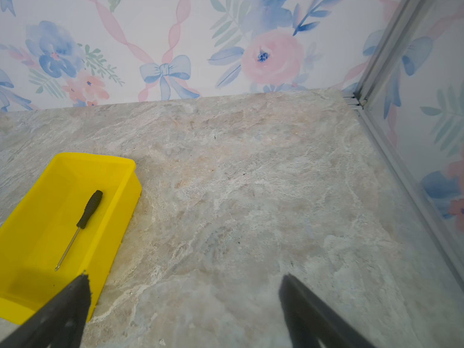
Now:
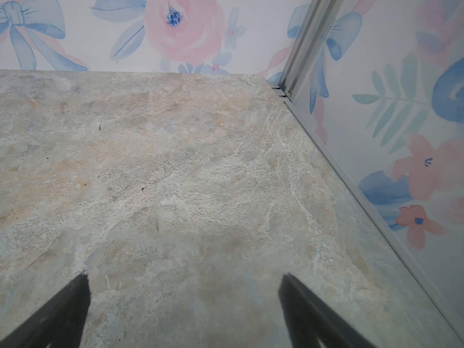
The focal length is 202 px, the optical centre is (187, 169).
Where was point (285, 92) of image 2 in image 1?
[360, 100]
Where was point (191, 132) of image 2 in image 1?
[273, 139]
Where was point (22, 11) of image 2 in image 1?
[169, 67]
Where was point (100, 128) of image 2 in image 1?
[215, 137]
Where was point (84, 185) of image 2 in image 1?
[212, 170]
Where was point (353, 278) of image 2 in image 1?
[379, 235]
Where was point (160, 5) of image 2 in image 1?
[253, 50]
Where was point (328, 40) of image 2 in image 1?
[404, 57]
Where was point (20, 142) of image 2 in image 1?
[176, 146]
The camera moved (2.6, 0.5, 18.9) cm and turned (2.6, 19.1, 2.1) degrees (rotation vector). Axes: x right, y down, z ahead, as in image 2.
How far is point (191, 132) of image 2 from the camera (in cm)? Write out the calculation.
Same point in image 1: (273, 139)
Lens distortion: small
Without the rotation = (273, 139) rotated by (-2.6, -19.1, -2.1) degrees = (200, 149)
Disparity in y = 149 - 132 = 17 px
Pixels from centre = 149 - 169 = -20 px
Depth = (focal length · move down - pixels from centre · move ahead) / disparity = (202 · 0.5 - (-20) · 18.9) / 17 = (101 - (-378)) / 17 = 479 / 17 = 28.2 cm
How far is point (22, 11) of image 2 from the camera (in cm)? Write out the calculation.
Same point in image 1: (169, 67)
Lens distortion: small, but non-square pixels can throw off triangulation
Estimated depth ≈ 31.4 cm
